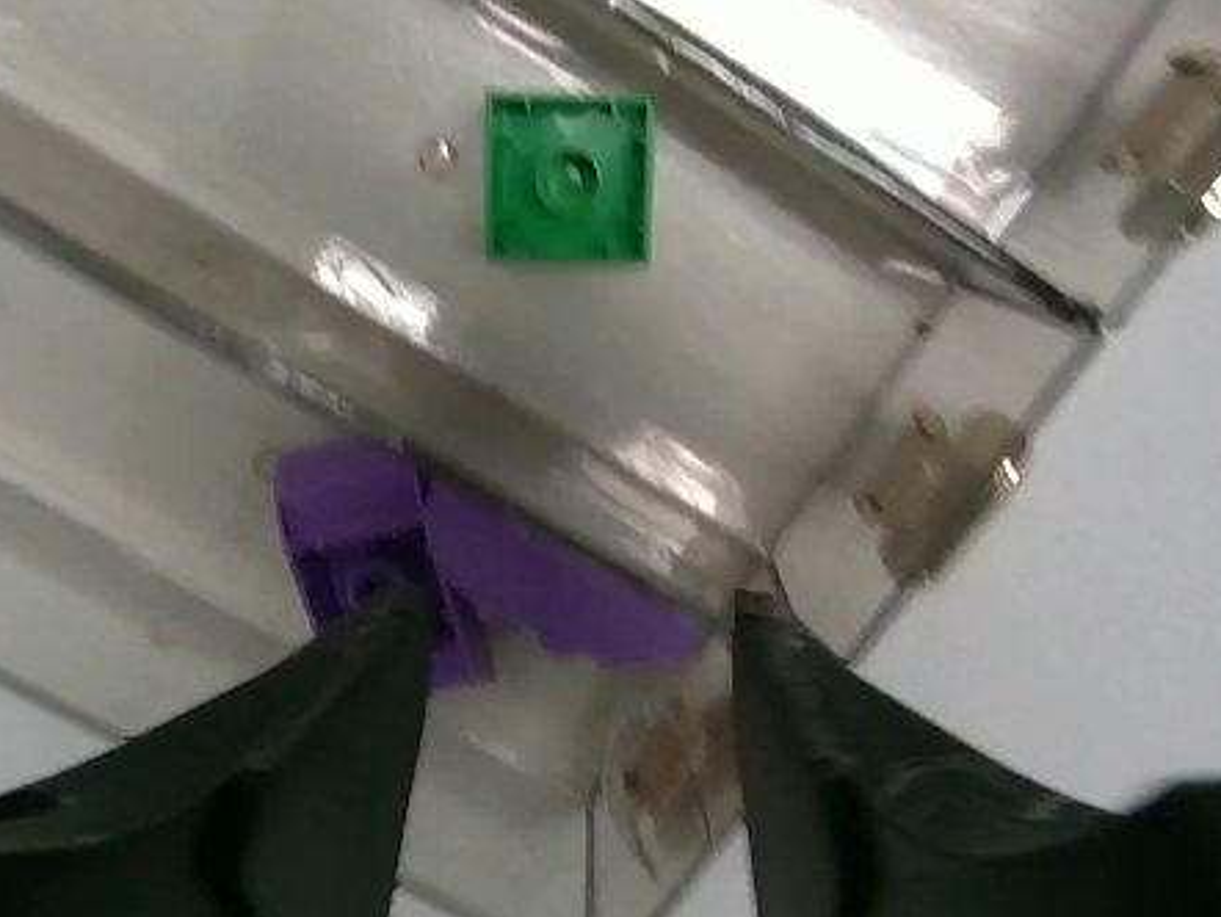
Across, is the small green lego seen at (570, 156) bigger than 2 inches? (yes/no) No.
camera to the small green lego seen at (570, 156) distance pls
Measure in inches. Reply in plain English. Maybe 8.2 inches.
